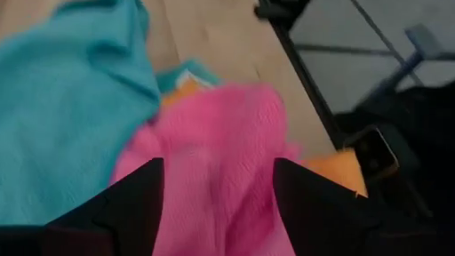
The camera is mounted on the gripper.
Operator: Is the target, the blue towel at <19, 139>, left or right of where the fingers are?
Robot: Left for the blue towel at <19, 139>.
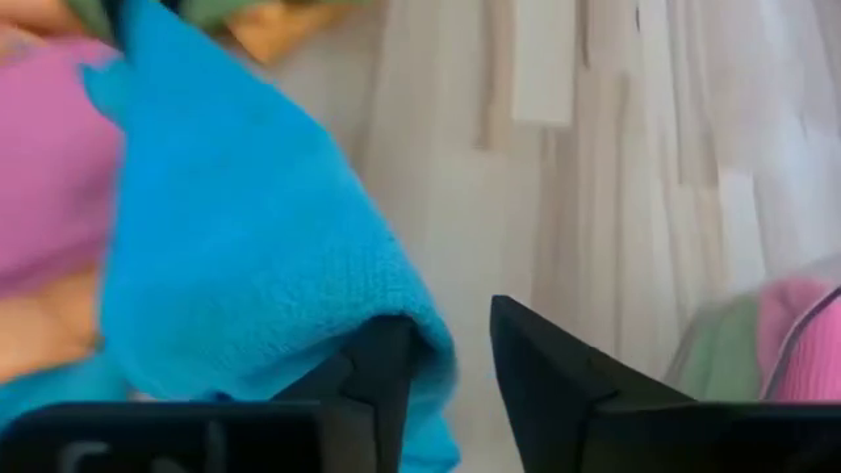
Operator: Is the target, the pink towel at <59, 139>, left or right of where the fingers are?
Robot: Left for the pink towel at <59, 139>.
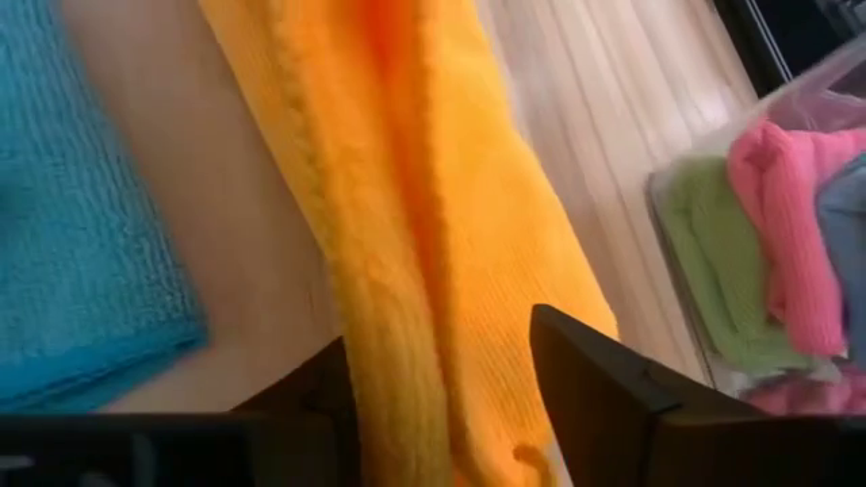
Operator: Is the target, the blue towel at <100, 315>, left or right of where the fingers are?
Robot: Left for the blue towel at <100, 315>.
